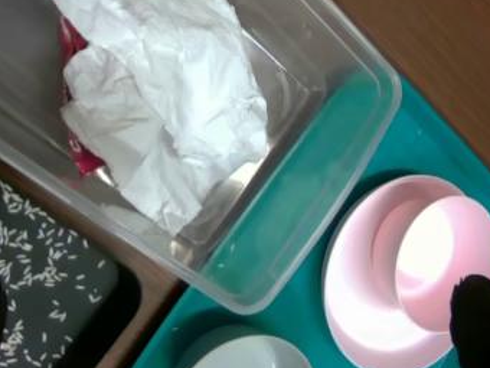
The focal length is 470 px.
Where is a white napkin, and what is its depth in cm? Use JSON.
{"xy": [166, 110], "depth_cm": 30.6}
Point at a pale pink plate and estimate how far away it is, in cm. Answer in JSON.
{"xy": [388, 347], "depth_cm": 44.3}
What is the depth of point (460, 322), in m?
0.092
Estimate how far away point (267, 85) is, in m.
0.382
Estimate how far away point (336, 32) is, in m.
0.302
